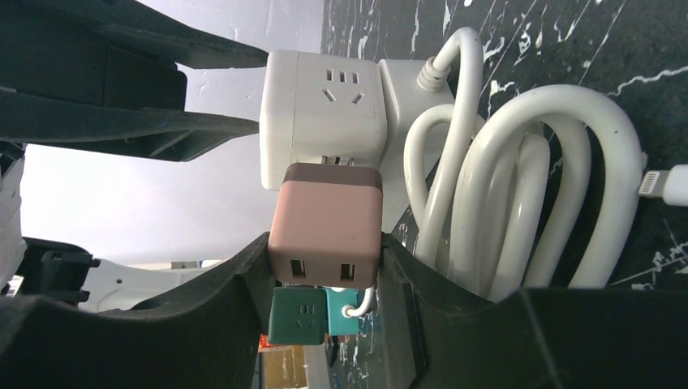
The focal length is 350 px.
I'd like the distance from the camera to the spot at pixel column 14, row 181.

Depth: 30.6 cm.

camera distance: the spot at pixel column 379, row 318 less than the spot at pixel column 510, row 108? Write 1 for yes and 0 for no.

0

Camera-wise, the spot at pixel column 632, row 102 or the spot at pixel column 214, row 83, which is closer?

That's the spot at pixel column 632, row 102.

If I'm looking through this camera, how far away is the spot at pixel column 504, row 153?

The spot at pixel column 504, row 153 sits about 9.9 cm away.

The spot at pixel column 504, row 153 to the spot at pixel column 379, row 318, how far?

I get 23.1 cm.

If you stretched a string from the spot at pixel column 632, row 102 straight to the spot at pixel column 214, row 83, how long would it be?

Roughly 66.2 cm in a straight line.

